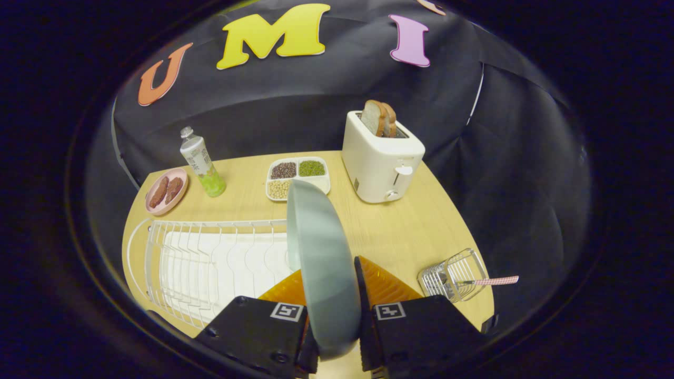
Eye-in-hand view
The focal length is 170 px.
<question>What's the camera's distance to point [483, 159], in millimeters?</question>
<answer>558 mm</answer>
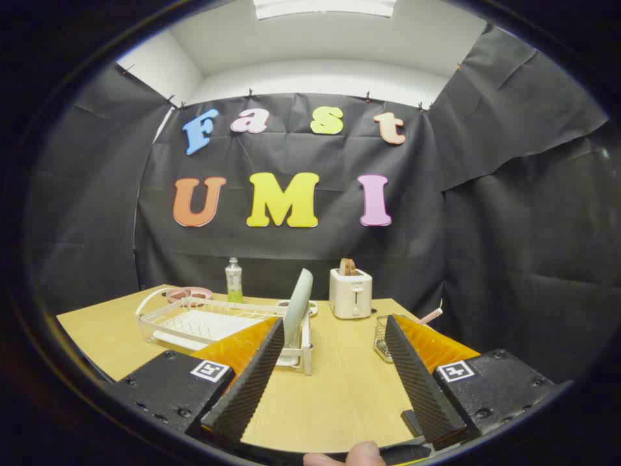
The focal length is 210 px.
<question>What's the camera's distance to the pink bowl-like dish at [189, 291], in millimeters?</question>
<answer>754 mm</answer>
